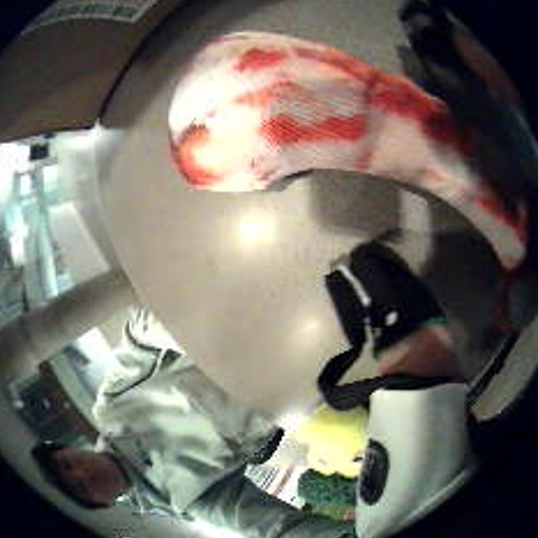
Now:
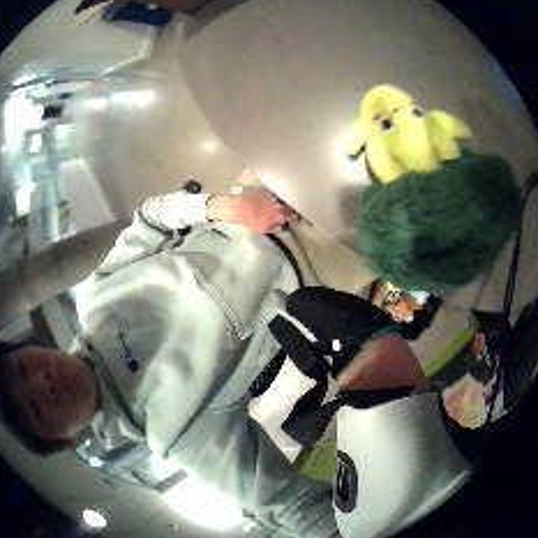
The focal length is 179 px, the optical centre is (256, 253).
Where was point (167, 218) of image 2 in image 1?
[152, 340]
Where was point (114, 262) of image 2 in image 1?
[118, 382]
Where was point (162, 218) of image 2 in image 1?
[148, 340]
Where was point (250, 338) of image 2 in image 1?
[247, 441]
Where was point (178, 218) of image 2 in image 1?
[163, 347]
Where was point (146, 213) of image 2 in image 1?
[134, 333]
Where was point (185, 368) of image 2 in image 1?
[199, 472]
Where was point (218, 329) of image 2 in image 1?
[218, 444]
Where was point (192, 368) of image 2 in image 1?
[204, 472]
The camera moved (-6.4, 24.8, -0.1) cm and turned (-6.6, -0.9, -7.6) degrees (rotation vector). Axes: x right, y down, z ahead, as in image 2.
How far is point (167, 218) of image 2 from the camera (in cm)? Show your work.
Same point in image 1: (152, 340)
Lens distortion: too large to triangulate
Depth ≈ 43.2 cm
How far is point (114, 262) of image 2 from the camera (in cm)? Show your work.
Same point in image 1: (118, 382)
Lens distortion: too large to triangulate
Depth ≈ 39.7 cm
